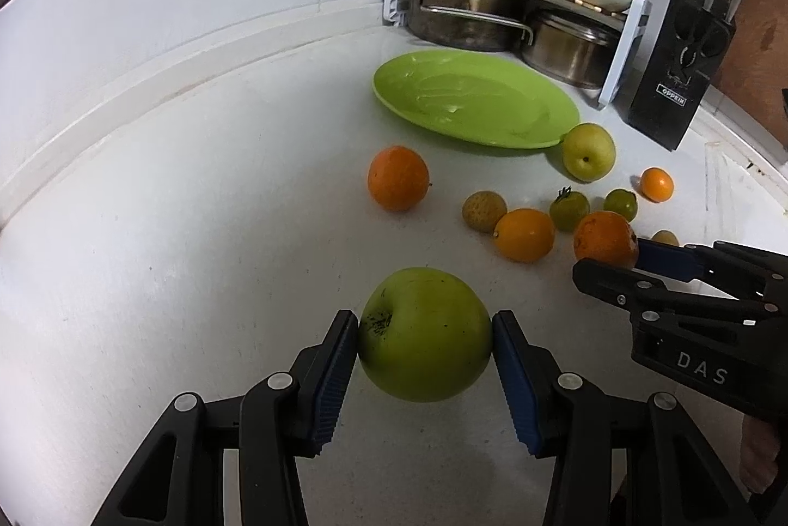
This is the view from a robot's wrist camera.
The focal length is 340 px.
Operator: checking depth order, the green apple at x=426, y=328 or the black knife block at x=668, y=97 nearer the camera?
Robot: green apple
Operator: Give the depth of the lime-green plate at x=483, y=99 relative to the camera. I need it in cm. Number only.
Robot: 34.4
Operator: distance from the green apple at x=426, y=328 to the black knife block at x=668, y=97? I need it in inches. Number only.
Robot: 17.0
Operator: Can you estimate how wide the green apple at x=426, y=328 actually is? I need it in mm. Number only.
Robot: 43
